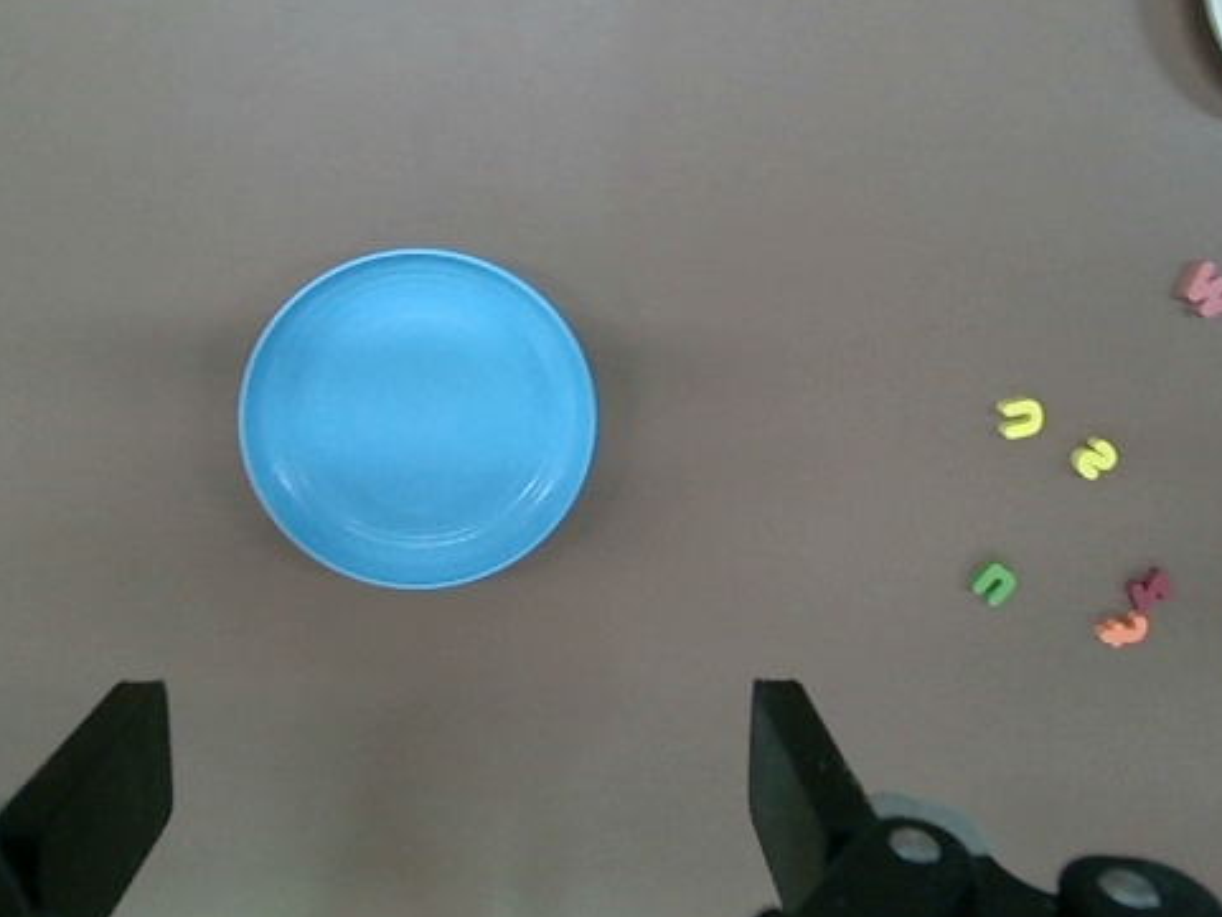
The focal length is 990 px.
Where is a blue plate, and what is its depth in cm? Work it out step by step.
Location: (420, 405)
Opposite edges: (240, 419), (595, 419)
Apparent span = 595 − 240 = 355 px
Actual span ≈ 19.9 cm
Depth = focal length × actual span ÷ apparent span = 990 × 19.9 ÷ 355 = 55.5 cm
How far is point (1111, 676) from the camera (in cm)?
64.7
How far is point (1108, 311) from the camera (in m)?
0.594
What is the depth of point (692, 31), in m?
0.542
